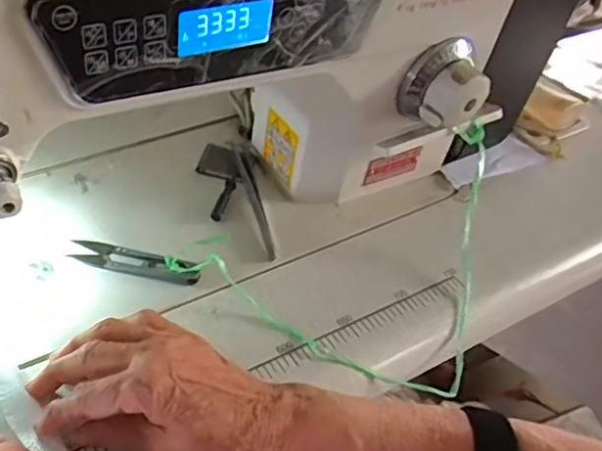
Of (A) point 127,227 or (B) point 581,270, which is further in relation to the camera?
(B) point 581,270

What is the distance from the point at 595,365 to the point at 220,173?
52.7 centimetres

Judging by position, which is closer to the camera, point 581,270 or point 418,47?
point 418,47

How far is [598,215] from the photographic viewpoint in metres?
0.648

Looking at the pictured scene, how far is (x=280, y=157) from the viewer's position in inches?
19.05

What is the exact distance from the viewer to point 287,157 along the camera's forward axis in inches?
18.77

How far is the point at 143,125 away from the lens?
0.523 m

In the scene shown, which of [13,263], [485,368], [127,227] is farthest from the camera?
[485,368]

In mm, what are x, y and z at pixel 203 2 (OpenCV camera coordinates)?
(-52, -113, 304)

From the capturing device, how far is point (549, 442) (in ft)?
1.052

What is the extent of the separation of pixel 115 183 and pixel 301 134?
0.157m

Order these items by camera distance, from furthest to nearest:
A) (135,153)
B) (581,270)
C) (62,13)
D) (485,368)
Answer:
(485,368) → (581,270) → (135,153) → (62,13)

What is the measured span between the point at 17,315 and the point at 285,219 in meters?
0.211

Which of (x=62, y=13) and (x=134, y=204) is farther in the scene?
(x=134, y=204)

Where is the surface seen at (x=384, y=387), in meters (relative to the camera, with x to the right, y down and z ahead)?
(0.053, 0.109, 0.402)

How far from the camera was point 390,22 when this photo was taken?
0.391m

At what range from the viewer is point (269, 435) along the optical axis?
1.006 ft

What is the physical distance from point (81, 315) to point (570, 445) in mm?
303

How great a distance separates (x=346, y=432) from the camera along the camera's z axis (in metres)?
0.312

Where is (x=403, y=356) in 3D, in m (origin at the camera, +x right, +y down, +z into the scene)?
(0.067, 0.090, 0.413)

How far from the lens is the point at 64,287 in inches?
15.73

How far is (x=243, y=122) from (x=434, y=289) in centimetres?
22.2

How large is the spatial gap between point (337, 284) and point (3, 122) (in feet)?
0.819
